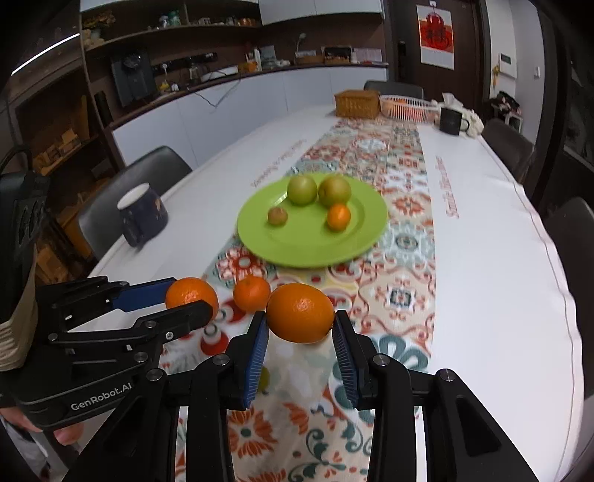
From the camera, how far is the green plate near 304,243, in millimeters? 298 millimeters from the camera.
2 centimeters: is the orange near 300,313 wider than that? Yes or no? yes
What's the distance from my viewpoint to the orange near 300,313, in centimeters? About 10.1 centimeters.
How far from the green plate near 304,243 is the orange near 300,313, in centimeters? 20.1 centimeters or so.
